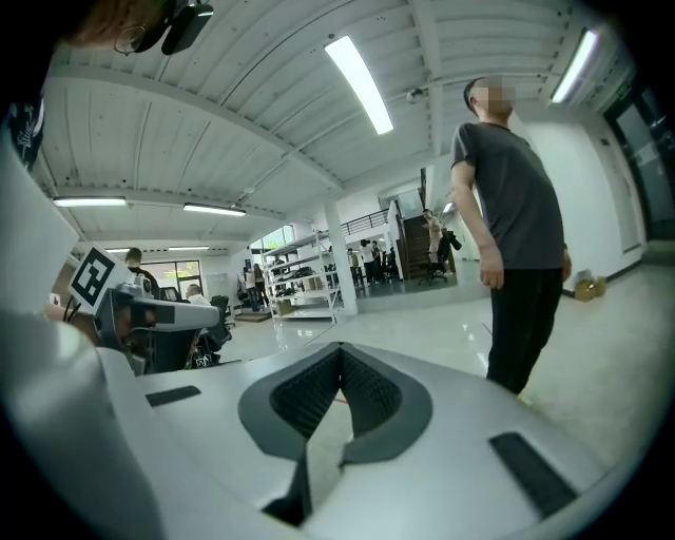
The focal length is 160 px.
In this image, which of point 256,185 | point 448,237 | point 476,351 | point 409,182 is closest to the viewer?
point 476,351

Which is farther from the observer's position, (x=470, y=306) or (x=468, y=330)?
(x=470, y=306)

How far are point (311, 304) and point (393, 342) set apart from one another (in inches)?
117.33

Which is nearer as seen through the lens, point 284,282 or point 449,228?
point 284,282

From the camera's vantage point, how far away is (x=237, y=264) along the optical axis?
19.420ft

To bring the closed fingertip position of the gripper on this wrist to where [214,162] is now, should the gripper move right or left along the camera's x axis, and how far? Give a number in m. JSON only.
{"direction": "left", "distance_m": 1.795}

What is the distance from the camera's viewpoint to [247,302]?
5.874m

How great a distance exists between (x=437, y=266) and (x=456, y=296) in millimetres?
907

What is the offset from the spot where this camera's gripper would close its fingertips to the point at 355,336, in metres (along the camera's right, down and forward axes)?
(0.236, 0.961, 2.072)

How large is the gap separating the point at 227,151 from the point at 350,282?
3.147 m

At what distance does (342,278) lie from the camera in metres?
3.385

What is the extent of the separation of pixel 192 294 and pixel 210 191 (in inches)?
74.86

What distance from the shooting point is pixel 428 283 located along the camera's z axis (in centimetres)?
333.3

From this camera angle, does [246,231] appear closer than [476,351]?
No

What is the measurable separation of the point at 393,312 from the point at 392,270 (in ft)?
8.823

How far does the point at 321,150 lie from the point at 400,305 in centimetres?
305.5

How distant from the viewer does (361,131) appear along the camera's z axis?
1.863m

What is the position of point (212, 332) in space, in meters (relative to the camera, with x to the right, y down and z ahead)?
(-1.445, 0.750, 1.445)

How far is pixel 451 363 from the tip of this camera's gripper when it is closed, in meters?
1.570

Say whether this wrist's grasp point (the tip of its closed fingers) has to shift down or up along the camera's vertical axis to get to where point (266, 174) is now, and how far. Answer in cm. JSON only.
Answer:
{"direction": "up", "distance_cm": 162.0}

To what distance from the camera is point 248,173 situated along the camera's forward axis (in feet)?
7.227

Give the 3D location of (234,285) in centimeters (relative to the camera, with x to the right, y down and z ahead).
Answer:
(-423.0, 74.7, 569.6)

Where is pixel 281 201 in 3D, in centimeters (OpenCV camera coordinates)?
(-139.6, -153.6, 349.4)

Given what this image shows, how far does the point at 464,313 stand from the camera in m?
1.906

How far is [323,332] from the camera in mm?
2612

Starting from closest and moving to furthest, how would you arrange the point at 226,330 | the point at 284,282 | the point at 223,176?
the point at 226,330
the point at 223,176
the point at 284,282

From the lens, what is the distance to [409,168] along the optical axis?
8.401 feet
